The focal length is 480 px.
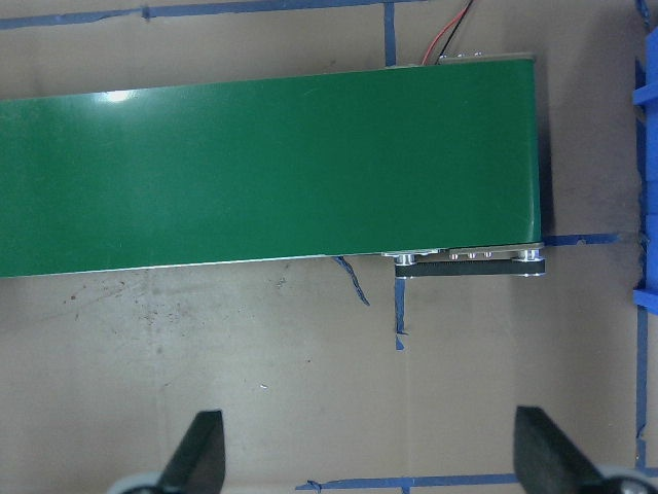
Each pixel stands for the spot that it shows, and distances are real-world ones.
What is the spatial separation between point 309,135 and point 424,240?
0.424 ft

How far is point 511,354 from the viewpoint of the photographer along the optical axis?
47.9 cm

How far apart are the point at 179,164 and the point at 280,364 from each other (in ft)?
0.723

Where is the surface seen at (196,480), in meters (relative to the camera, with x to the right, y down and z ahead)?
(-0.033, 0.057, 0.118)

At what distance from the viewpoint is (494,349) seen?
18.85 inches

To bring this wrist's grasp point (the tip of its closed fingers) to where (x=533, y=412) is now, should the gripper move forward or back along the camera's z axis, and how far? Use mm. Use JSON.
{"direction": "back", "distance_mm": 23}

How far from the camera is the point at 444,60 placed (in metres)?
0.417

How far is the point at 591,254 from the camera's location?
469 millimetres

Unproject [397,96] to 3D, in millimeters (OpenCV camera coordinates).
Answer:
(54, -124, 393)

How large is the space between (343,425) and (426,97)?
0.327 meters

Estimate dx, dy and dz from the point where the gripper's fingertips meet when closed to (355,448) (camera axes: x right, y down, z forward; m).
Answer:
(0.013, 0.149, 0.330)

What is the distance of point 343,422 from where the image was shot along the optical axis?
489 millimetres

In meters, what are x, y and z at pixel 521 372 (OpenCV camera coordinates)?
(0.191, 0.125, 0.480)

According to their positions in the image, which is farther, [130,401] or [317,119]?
[130,401]

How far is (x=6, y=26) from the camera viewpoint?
467 mm

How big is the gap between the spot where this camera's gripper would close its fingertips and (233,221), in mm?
273

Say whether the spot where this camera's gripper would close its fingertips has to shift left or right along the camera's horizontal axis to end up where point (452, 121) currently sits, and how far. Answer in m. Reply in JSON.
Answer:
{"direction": "right", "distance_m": 0.088}

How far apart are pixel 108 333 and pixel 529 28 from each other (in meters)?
0.513

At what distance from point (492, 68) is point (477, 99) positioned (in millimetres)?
27

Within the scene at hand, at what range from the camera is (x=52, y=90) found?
471 mm

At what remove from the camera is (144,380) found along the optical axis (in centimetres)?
49.2

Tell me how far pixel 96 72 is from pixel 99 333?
10.28 inches

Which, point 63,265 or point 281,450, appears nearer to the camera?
point 63,265

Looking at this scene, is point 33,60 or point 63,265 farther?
point 33,60

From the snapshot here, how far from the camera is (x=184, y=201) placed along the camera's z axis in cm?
40.5
